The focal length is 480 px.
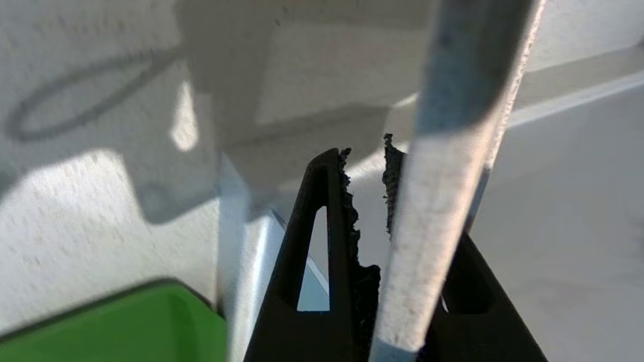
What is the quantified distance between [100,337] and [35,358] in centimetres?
4.3

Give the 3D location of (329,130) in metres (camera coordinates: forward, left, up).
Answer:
(0.333, -0.004, 0.034)

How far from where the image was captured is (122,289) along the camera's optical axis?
346 millimetres

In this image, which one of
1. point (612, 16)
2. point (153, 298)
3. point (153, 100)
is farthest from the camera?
point (612, 16)

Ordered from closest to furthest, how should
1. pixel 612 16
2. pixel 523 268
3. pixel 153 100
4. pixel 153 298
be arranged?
pixel 153 100 < pixel 523 268 < pixel 153 298 < pixel 612 16

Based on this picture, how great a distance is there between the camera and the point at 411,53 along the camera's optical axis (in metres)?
0.339

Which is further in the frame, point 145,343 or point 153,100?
point 145,343

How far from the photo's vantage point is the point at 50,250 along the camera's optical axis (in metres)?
0.283

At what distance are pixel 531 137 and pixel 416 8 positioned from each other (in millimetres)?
163

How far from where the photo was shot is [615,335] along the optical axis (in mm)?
279

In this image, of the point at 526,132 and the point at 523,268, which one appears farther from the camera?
the point at 526,132

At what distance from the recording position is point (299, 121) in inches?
12.71

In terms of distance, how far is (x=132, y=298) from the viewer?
348 mm

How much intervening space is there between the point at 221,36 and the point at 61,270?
0.592 feet

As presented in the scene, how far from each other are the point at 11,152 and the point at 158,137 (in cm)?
7.1

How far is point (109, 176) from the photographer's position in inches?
10.60

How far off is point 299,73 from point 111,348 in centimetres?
26.3

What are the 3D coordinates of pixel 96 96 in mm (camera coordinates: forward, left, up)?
(230, 109, 40)

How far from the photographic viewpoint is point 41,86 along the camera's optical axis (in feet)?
0.696

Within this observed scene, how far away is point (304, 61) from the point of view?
290mm

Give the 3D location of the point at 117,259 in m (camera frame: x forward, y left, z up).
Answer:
(0.322, 0.138, -0.053)

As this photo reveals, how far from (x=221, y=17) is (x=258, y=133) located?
0.089 metres

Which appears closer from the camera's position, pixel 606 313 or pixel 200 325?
pixel 606 313
